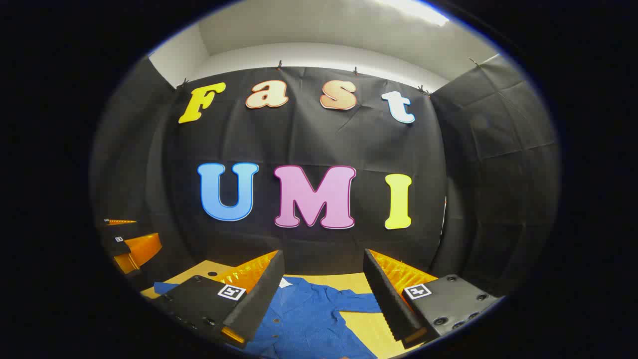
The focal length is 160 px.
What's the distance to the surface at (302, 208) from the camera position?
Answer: around 70.3 cm
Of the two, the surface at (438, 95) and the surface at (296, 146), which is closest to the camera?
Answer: the surface at (296, 146)
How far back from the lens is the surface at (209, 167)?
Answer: around 66.7 cm
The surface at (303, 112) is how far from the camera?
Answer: around 74.4 cm
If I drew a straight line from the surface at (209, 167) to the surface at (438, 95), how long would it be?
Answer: around 174.8 cm
